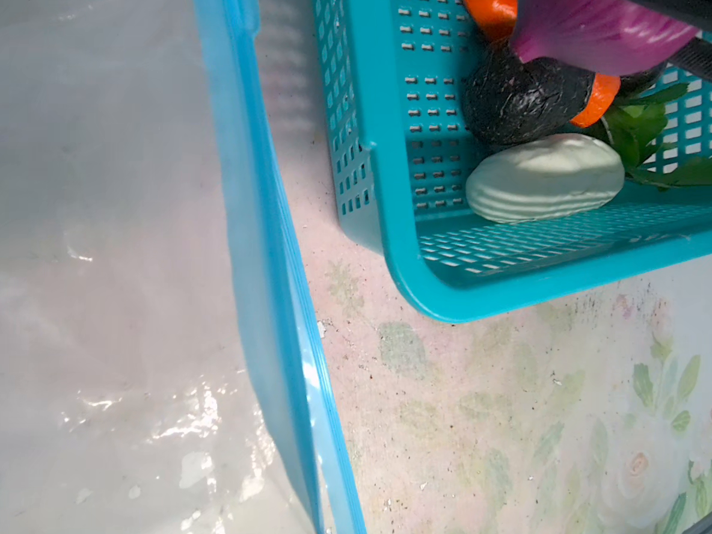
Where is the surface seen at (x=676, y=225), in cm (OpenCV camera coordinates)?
(18.8, -2.0, 26.3)

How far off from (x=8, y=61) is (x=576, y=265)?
0.861 feet

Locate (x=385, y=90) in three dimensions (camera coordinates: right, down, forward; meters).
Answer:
(0.008, -0.053, 0.143)

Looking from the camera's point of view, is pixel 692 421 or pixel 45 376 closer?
pixel 45 376

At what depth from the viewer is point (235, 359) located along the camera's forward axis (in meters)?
0.22

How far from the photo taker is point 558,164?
0.905 feet

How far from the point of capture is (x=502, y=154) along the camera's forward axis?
0.904 feet

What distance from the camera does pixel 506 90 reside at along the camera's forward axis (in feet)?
0.84

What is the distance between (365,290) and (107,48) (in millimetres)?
177

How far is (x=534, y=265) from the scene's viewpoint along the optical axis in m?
0.19

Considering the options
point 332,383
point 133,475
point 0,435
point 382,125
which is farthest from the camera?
point 332,383

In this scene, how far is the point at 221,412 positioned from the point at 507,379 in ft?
0.73

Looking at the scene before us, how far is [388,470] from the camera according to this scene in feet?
0.87

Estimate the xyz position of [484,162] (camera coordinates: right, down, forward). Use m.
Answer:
(0.080, -0.060, 0.278)

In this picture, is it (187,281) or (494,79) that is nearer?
(187,281)

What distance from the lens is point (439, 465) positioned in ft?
0.94

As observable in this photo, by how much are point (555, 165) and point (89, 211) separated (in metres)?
0.27

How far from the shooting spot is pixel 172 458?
0.653 ft

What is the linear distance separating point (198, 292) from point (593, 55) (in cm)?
19.0

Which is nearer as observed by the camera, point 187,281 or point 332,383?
point 187,281

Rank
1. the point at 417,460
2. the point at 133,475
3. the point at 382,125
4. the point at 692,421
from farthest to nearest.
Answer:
the point at 692,421 → the point at 417,460 → the point at 133,475 → the point at 382,125

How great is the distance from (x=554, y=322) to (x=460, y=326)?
0.10m

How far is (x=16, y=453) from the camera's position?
16.6 cm
